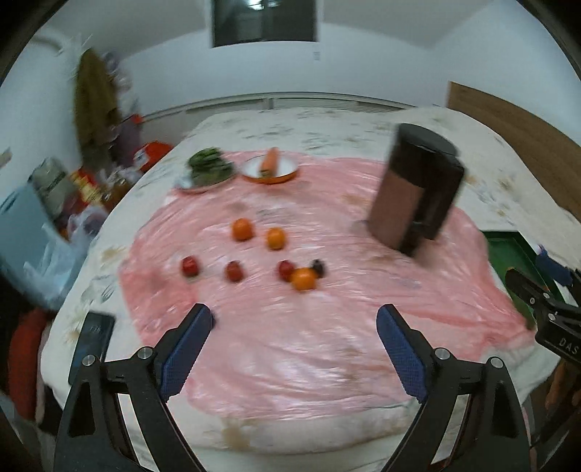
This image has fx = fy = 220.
Question: Compute the norm of the vector from the spot at pixel (351,256) to the dark fruit at (319,268).
1) 3.8 centimeters
2) 7.3 centimeters
Answer: 2)

Question: Quick one: how much further out is the spot at pixel (421,92) than the spot at pixel (415,120)?
1) 101.7 centimeters
2) 174.2 centimeters
3) 59.4 centimeters
Answer: 3)

Question: Check whether the distance from the camera to the red fruit at (286,269) exceeds 90 centimeters.
1) Yes
2) No
Answer: 2)

Question: Depth comparison between the spot at pixel (351,256) and the spot at pixel (350,409): which is farther?
1) the spot at pixel (351,256)
2) the spot at pixel (350,409)
Answer: 1)

Question: What distance is there between the spot at pixel (421,92) and the red fruit at (286,269)?
1) 486.1 centimeters
2) 961.0 centimeters
3) 245.9 centimeters
Answer: 3)

Question: How far off is the spot at pixel (442,194) from the spot at pixel (222,105)?
1) 1612.7 centimeters
2) 813.1 centimeters
3) 206.7 centimeters
4) 410.0 centimeters
Answer: 3)

Question: I need to know which of the spot at pixel (442,194) and the spot at pixel (190,415) is farther from the camera.
1) the spot at pixel (442,194)
2) the spot at pixel (190,415)
Answer: 1)

Question: Is the spot at pixel (222,105) at a shallower depth than the dark fruit at (319,268)?
1) Yes
2) No
Answer: 2)

